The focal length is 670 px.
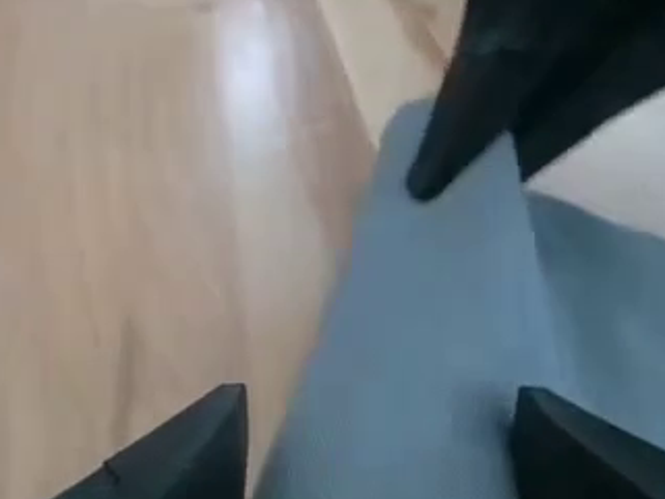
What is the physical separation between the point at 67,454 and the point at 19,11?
190 millimetres

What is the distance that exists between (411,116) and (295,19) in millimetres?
110

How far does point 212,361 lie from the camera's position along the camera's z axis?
13.9cm

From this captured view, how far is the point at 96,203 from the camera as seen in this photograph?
17.1 centimetres

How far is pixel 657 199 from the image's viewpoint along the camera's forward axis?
222mm

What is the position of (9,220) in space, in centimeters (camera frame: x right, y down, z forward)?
(-7.8, -0.7, 16.1)

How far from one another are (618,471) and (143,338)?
0.098 m

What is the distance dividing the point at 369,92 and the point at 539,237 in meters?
0.087

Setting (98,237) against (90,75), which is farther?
(90,75)

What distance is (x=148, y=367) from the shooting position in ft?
0.443

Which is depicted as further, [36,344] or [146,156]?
[146,156]

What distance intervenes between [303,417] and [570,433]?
0.044 metres

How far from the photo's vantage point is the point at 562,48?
0.524 feet

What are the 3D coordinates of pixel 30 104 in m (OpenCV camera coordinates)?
(-0.090, -0.043, 0.201)

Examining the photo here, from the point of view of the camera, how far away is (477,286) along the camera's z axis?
0.136 meters

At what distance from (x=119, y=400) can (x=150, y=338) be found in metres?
0.017

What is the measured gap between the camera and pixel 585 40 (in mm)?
160

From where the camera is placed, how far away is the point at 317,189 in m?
0.193

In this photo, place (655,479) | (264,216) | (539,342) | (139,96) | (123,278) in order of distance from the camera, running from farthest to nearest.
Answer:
(139,96) > (264,216) > (123,278) > (539,342) > (655,479)

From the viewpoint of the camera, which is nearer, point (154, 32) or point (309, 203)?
point (309, 203)

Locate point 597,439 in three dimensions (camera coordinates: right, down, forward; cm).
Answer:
(3.3, 2.4, 8.3)

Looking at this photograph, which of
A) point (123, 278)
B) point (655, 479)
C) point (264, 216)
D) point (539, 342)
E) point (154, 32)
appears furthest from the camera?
point (154, 32)

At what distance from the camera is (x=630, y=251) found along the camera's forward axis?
7.66 inches
